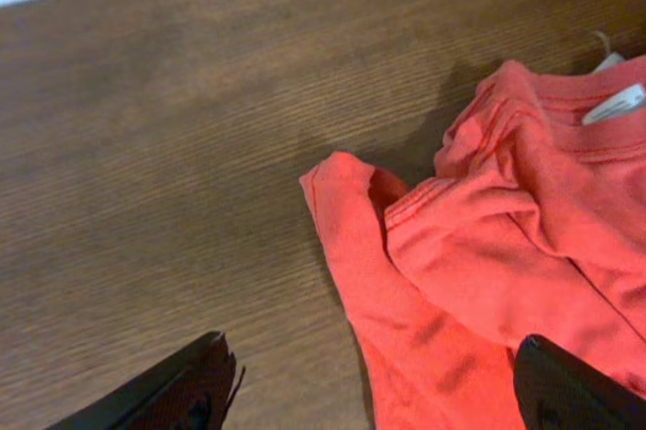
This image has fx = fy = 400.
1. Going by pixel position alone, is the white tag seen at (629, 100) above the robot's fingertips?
Yes.
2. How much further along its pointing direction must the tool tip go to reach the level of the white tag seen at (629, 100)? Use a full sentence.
Along the tool axis, the white tag seen at (629, 100) sits beyond the tool tip by 15.2 cm.
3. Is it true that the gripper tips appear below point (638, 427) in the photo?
No.
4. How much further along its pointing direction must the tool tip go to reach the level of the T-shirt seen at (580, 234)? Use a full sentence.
Along the tool axis, the T-shirt seen at (580, 234) sits beyond the tool tip by 8.8 cm.
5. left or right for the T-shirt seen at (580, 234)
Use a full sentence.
To bring the tool in line with the T-shirt seen at (580, 234), nudge it right.
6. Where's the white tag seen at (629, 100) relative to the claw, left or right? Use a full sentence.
In this image, the white tag seen at (629, 100) sits on the gripper's right.
